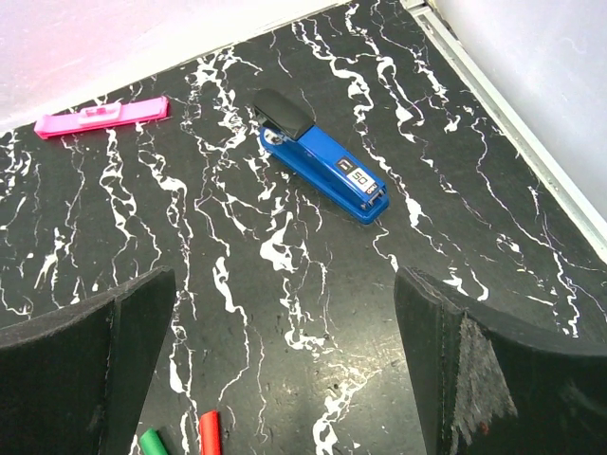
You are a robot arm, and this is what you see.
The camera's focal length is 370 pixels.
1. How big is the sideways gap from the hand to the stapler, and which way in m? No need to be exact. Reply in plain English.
Looks like 0.03 m right.
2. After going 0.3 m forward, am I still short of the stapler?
No.
